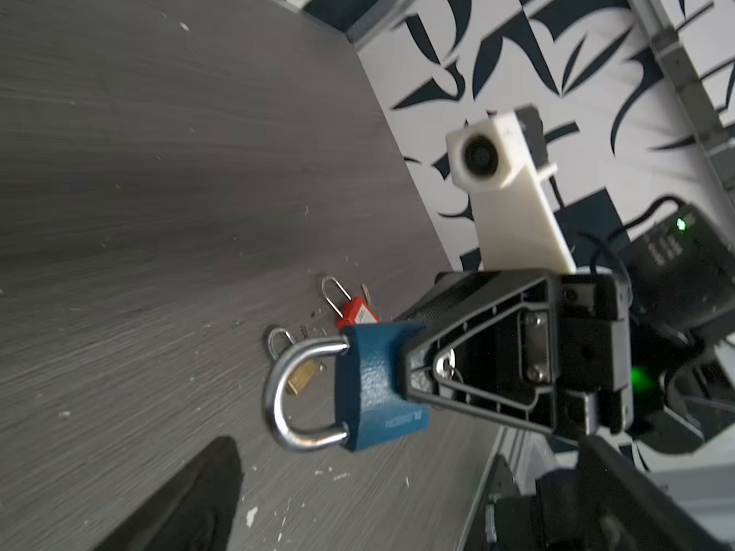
<question>Of the spot at pixel (137, 102) and the spot at pixel (319, 60), which has the smaller depth?
A: the spot at pixel (137, 102)
B: the spot at pixel (319, 60)</question>
<answer>A</answer>
<question>i need the depth for the spot at pixel (276, 306)
A: 359 millimetres
B: 721 millimetres
C: 2909 millimetres
D: 1448 millimetres</question>
<answer>A</answer>
<question>how far between the spot at pixel (273, 70) and the spot at pixel (569, 523)
A: 377 millimetres
B: 609 millimetres</question>
<answer>B</answer>
<question>How far does the camera sit from the spot at pixel (200, 174)?
A: 753 millimetres
B: 158 millimetres
C: 72 millimetres
D: 345 millimetres</question>
<answer>D</answer>
<question>Quick check: how far is the spot at pixel (319, 60) from the spot at pixel (137, 102)?
A: 349 millimetres
B: 84 millimetres
C: 172 millimetres</question>
<answer>A</answer>
<question>How far away from the viewer does the spot at pixel (439, 7) sit?
A: 1119 millimetres
B: 674 millimetres</question>
<answer>B</answer>
